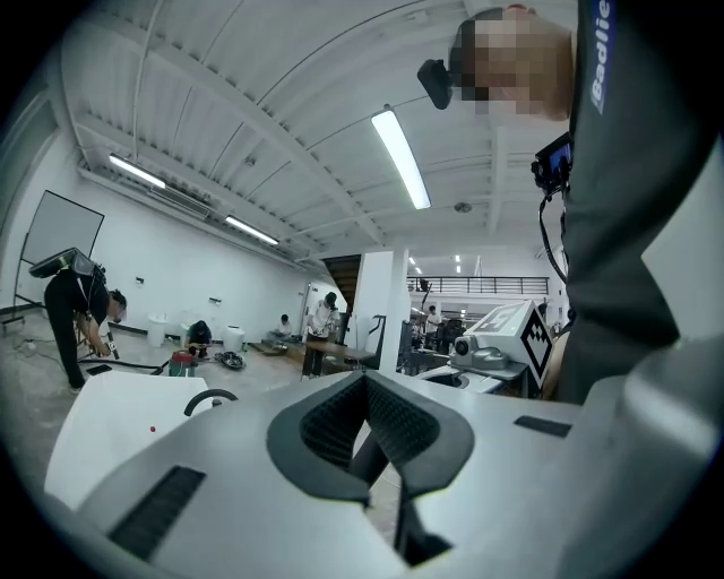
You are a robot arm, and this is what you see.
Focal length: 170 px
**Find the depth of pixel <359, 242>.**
364 cm, roughly.

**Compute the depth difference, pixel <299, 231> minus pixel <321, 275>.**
Estimated -192 cm.

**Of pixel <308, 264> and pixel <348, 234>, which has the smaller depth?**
Pixel <348, 234> is closer.

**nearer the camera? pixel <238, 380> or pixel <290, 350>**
Pixel <238, 380>, I think.

